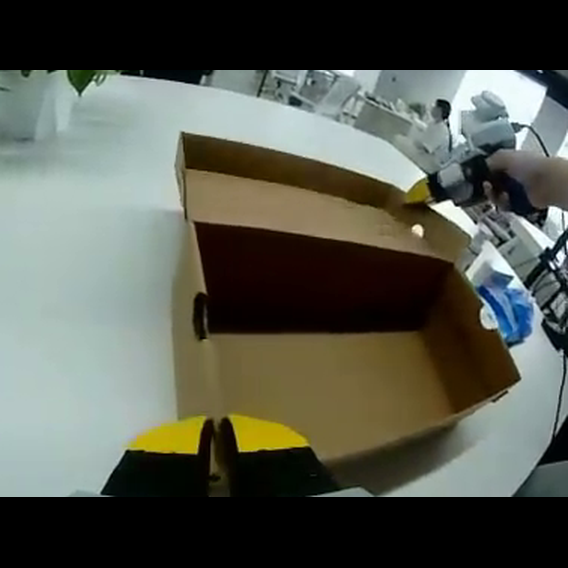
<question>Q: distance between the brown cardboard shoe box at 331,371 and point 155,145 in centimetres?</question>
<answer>42.8</answer>
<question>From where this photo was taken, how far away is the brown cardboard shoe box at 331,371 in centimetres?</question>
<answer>25.3</answer>
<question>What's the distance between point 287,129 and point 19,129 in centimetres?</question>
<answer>63.1</answer>
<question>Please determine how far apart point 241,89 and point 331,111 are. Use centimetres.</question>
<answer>93.3</answer>
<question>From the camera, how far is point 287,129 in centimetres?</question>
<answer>76.5</answer>
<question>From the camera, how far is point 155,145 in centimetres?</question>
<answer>44.7</answer>
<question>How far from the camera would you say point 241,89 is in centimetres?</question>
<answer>263.4</answer>
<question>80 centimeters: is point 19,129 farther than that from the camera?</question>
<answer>Nope.</answer>
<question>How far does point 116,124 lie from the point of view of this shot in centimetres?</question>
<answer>46.5</answer>
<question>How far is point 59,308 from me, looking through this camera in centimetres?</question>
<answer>20.4</answer>
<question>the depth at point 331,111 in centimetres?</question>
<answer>241.1</answer>
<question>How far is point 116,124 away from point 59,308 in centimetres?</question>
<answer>42.4</answer>
